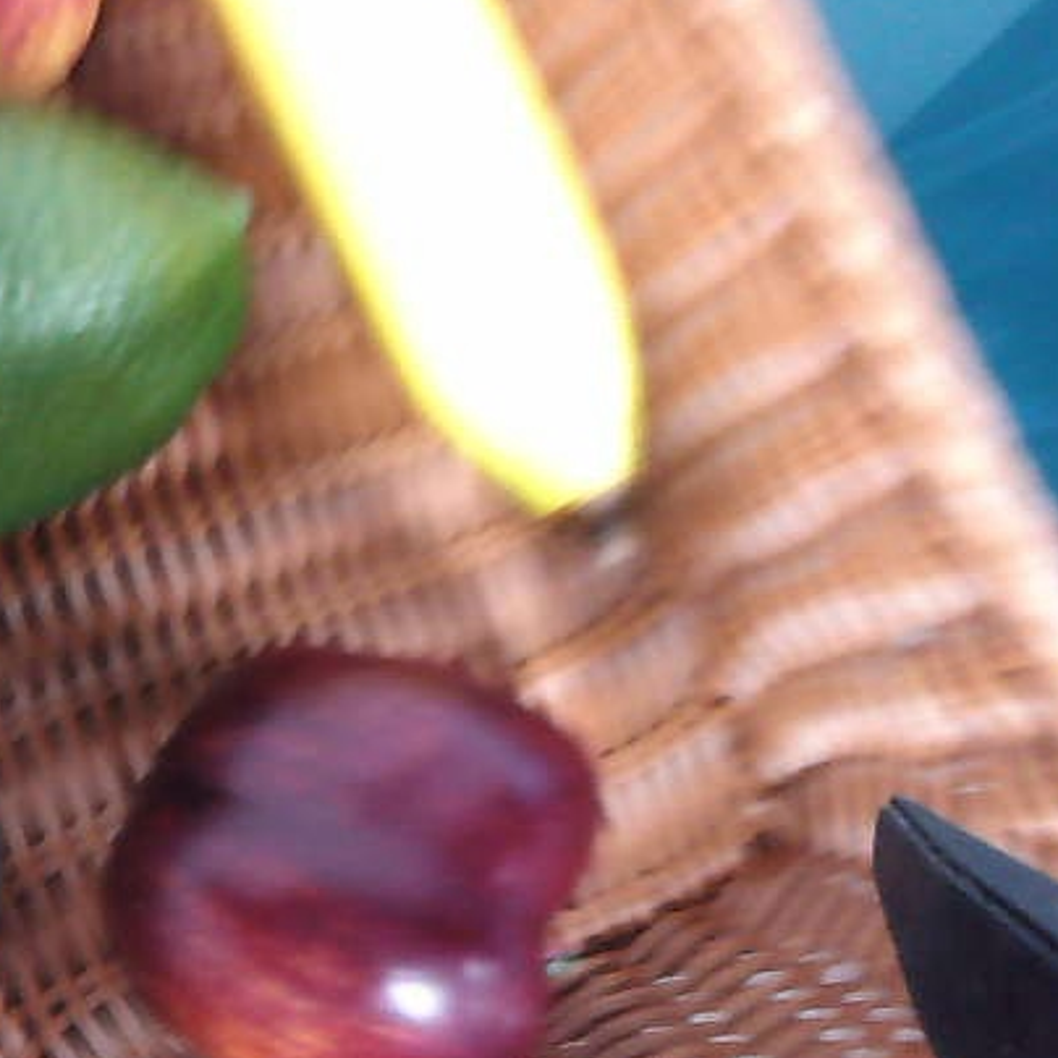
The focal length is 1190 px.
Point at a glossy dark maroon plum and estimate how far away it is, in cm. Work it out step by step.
Position in the image: (354, 841)
Opposite edges: (126, 823), (543, 938)
Size in pixels = sqrt((543 - 126)^2 + (938 - 823)^2) = 433 px
Physical size ≈ 5.6 cm
Depth = focal length * physical size / size in pixels = 1190 * 5.6 / 433 = 15.4 cm
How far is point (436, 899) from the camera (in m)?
0.14
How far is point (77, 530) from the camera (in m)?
0.20
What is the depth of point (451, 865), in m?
0.15
